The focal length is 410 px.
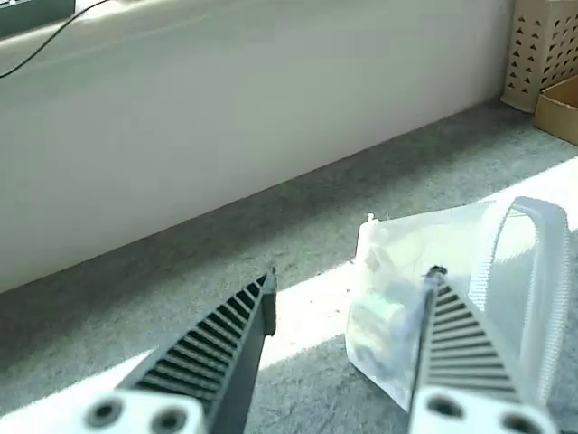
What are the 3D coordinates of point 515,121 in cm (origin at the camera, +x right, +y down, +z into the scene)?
(31.8, -13.5, 58.2)

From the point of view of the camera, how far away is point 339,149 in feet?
1.89

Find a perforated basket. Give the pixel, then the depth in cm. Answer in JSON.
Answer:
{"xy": [542, 41], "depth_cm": 52.9}

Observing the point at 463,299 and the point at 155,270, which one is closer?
the point at 463,299

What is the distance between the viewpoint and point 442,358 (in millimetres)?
85

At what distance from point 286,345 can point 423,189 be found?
0.26 m

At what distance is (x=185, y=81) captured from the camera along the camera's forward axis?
1.437 ft

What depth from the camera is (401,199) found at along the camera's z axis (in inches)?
19.67

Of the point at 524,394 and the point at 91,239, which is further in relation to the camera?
the point at 91,239

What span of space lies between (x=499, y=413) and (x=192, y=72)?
434mm

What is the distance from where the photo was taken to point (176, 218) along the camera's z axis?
1.752ft

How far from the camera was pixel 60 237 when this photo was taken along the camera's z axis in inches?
19.12

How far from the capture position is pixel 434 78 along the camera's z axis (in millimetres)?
573

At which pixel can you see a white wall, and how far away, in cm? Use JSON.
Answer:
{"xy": [227, 118], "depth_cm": 48.3}

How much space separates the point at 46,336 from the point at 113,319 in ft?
0.24

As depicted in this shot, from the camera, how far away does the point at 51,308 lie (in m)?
0.46

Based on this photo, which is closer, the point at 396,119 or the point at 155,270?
the point at 155,270

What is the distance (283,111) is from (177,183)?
159 mm

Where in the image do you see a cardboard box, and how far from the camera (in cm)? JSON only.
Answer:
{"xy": [560, 108], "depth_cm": 51.5}

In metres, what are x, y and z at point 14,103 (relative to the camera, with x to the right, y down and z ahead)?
(-0.259, -0.106, 0.383)
